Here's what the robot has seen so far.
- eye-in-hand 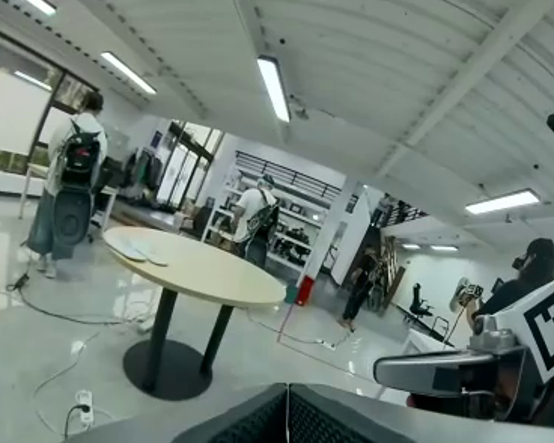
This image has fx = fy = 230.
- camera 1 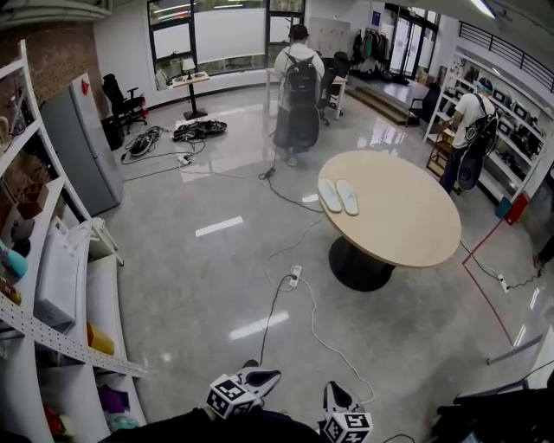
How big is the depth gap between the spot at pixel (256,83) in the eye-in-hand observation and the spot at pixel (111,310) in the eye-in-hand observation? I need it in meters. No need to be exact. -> 1.7m.
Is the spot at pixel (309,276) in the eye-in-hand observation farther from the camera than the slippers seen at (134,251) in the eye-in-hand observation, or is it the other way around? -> The spot at pixel (309,276) in the eye-in-hand observation.
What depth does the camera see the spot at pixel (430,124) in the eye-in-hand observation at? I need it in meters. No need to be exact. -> 2.0m.
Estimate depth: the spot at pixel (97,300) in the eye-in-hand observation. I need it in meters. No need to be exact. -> 1.5m.
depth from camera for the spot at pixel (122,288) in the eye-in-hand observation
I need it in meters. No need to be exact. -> 1.9m.
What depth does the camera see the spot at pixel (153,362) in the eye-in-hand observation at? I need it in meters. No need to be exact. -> 0.9m.
